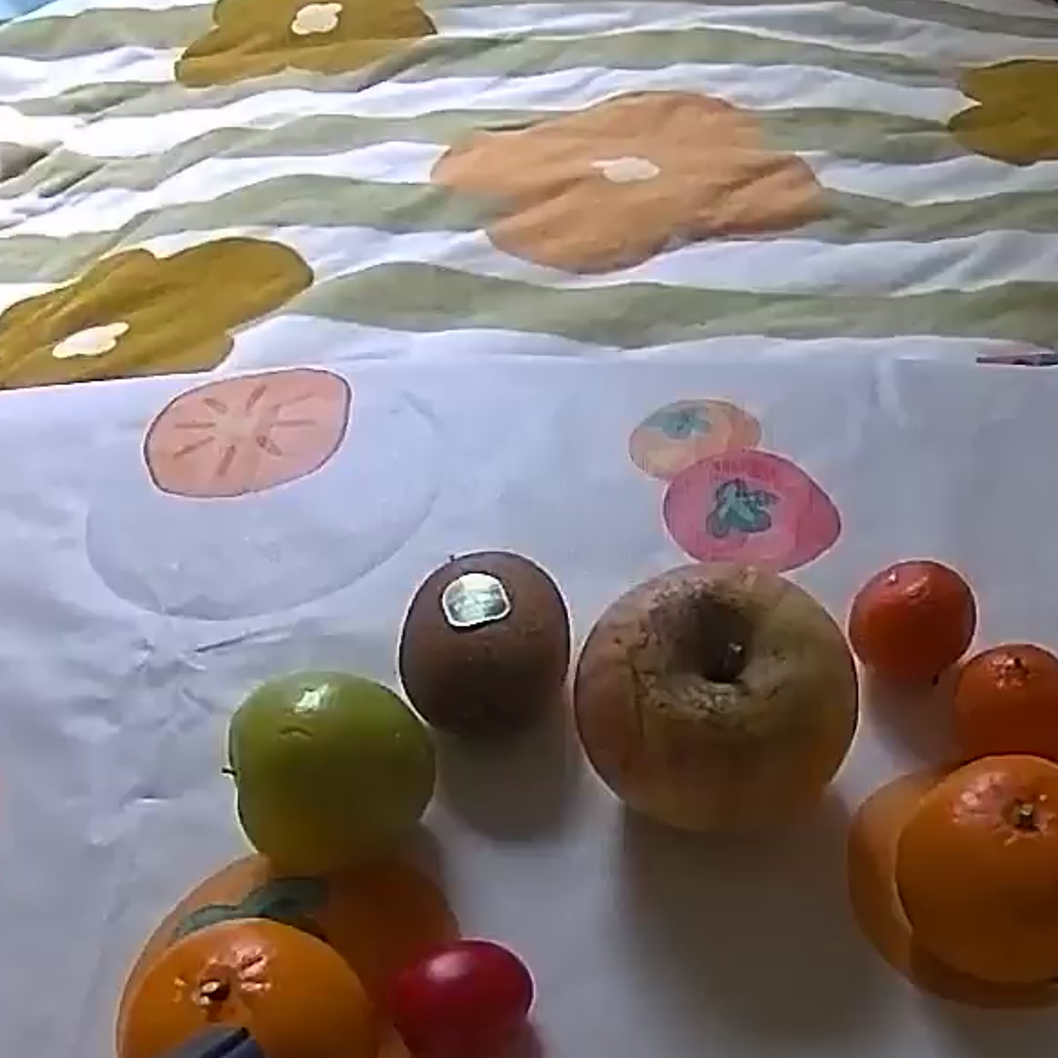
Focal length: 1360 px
[request] To centre the brownish apple, which direction would be counterproductive to pan, right or left?
[reply] left
[request] Someone sharing the camera's viewpoint is told to glance toward the brownish apple. With 12 o'clock straight ahead, should they glance nearer 3 o'clock or 9 o'clock?
[reply] 3 o'clock
